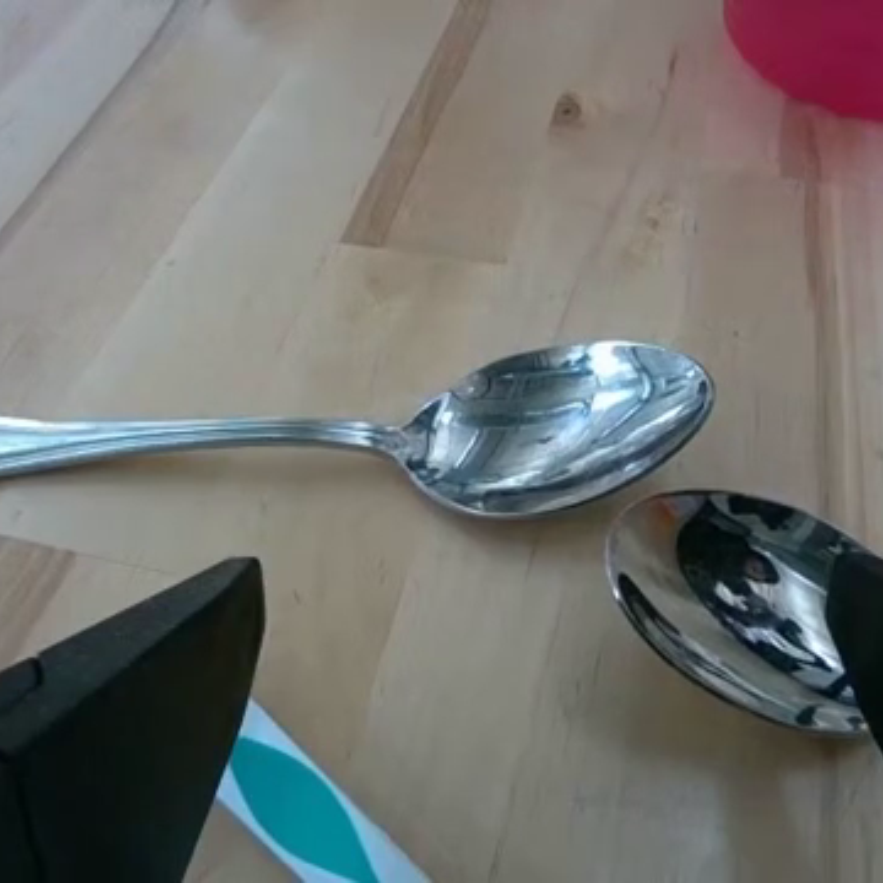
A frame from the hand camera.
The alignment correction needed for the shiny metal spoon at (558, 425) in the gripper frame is 0.005 m to the right and 0.008 m up.
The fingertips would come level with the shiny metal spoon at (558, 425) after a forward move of 0.047 m.
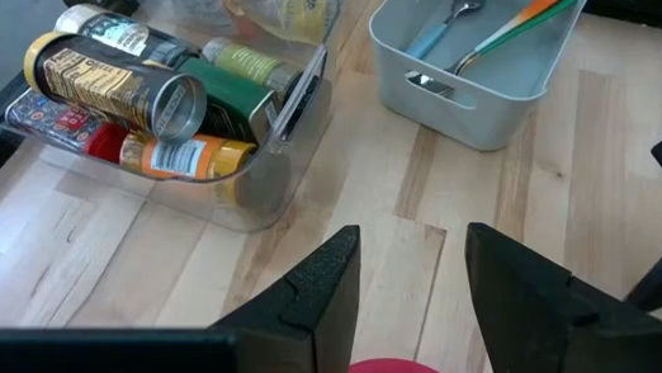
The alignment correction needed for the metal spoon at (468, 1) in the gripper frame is 0.081 m to the right and 0.073 m up.
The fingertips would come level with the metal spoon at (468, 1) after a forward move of 0.356 m.
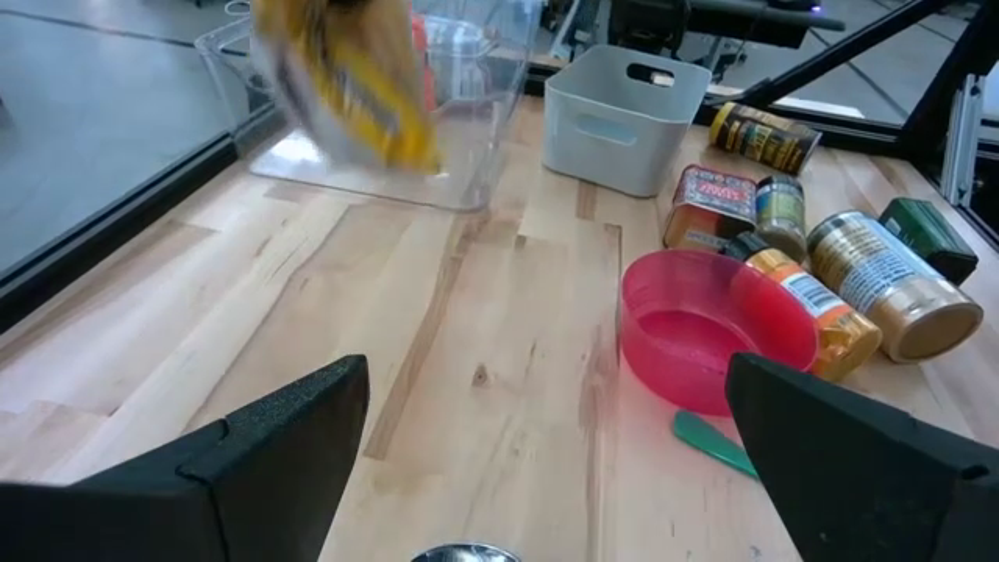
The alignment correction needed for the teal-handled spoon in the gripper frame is 0.098 m to the right and 0.119 m down.
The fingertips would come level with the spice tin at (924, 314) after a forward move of 0.196 m.
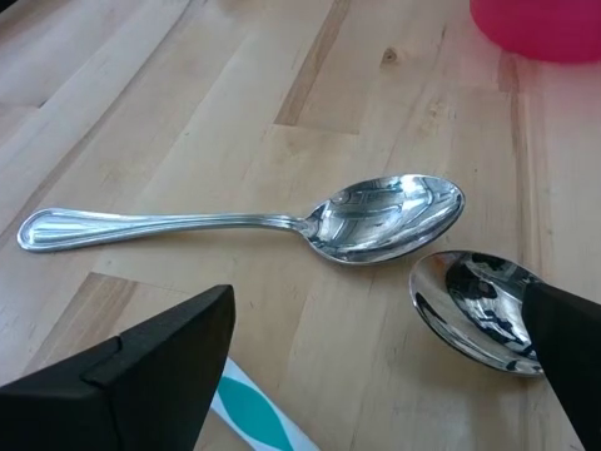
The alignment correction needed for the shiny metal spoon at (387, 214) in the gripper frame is 0.006 m to the right and 0.009 m up.
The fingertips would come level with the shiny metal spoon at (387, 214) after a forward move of 0.047 m.
